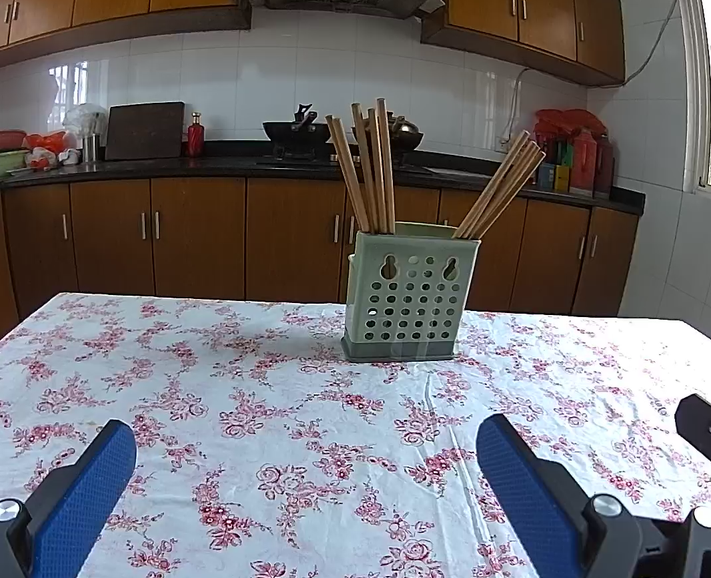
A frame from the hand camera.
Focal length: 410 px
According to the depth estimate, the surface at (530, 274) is 6 feet from the camera.
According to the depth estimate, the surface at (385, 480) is 1 foot from the camera.
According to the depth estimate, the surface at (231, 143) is 6 feet from the camera.
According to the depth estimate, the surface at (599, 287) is 6 feet from the camera.
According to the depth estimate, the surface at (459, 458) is 1 foot from the camera.
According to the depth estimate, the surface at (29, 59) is 5 feet from the camera.
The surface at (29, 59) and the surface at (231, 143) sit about 5 feet from each other.
